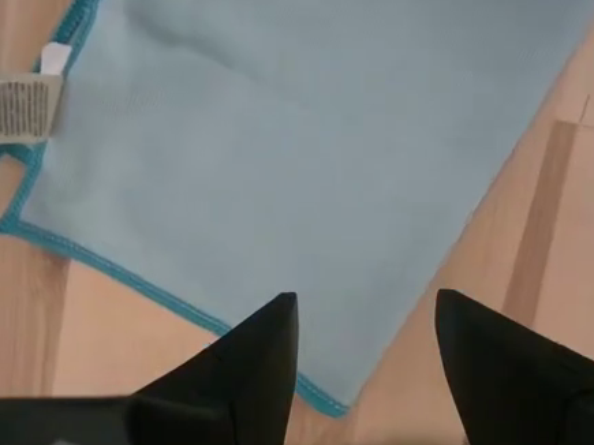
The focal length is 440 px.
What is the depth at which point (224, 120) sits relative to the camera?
0.176m

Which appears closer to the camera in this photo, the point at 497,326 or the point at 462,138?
the point at 497,326

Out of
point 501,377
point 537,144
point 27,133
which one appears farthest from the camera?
point 27,133

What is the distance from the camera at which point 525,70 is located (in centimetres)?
15.4

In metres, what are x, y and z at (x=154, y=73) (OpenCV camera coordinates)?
(-0.056, -0.059, 0.180)

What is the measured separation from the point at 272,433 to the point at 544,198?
0.132 m

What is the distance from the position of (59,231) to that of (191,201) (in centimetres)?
6.2

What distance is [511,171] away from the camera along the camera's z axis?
6.20 inches

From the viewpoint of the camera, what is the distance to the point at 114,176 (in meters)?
0.187

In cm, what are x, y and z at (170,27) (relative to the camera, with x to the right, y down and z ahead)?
(-4.9, -7.6, 17.7)

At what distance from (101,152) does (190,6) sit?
0.068 metres

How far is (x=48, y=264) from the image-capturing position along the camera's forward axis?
0.196 metres

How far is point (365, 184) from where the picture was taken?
0.168m

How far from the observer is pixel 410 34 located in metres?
0.160

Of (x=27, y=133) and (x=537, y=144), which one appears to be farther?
(x=27, y=133)

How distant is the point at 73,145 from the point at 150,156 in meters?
0.035

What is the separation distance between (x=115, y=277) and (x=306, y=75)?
0.377 ft

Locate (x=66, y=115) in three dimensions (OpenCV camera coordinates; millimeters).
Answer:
(-95, -44, 189)

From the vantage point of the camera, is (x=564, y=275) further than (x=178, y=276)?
No

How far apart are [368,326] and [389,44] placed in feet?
0.352

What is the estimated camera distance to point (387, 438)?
17.5 centimetres

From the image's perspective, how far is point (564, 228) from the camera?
15.6cm

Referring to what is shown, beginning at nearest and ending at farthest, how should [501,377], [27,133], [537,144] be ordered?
[501,377] → [537,144] → [27,133]
